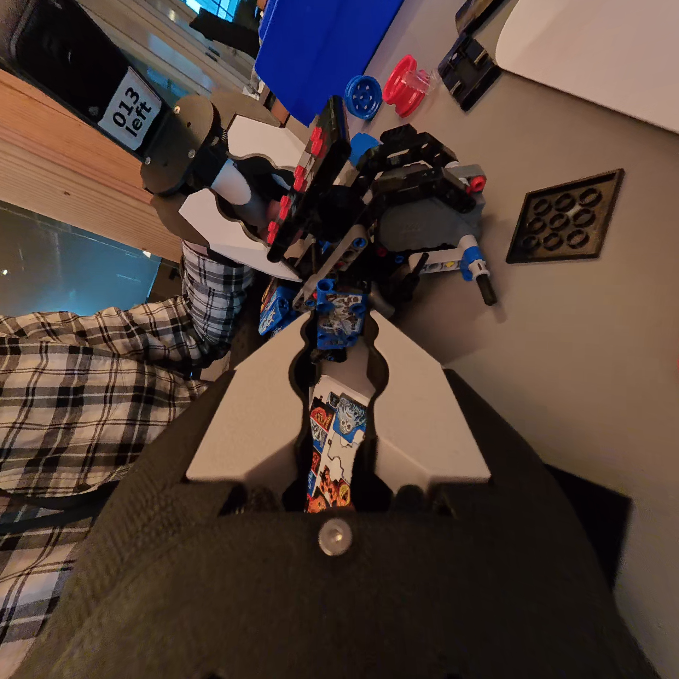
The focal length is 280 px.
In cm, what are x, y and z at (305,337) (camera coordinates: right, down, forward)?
(-1.3, -0.1, 11.1)

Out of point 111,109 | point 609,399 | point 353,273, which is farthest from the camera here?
point 111,109

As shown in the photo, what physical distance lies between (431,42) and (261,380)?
0.979ft

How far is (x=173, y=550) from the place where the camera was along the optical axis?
4.7cm

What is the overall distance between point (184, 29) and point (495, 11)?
5.76 metres

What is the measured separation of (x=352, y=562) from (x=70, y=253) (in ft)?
10.32

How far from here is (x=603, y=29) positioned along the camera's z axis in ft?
0.38

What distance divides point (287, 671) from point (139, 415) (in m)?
0.37

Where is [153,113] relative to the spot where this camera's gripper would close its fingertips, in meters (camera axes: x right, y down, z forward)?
(-0.127, -0.139, 0.042)

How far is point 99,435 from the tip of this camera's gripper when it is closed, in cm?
31.3

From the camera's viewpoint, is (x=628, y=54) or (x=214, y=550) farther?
(x=628, y=54)

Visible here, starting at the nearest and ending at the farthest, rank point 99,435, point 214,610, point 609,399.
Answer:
point 214,610
point 609,399
point 99,435

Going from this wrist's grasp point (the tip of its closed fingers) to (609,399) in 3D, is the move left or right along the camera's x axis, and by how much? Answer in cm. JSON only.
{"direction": "right", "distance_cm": 8.5}

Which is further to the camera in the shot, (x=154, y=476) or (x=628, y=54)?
(x=628, y=54)

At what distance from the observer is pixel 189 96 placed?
0.640 ft

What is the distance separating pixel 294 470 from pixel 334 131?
0.11 metres

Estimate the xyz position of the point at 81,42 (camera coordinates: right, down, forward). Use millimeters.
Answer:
(-130, -149, 143)

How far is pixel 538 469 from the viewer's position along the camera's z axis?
0.06 metres

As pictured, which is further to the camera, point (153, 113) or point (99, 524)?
point (153, 113)

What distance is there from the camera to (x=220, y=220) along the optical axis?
0.579ft

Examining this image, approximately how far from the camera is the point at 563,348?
0.10 m

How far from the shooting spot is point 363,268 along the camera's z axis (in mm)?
145

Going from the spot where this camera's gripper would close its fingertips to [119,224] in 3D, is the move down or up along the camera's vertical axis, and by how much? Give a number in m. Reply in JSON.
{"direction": "up", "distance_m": 0.250}

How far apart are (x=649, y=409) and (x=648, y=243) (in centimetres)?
5.3

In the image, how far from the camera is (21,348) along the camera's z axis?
320 millimetres

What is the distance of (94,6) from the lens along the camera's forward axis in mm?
3104

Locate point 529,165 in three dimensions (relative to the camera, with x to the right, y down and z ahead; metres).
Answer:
(0.088, -0.081, 0.132)
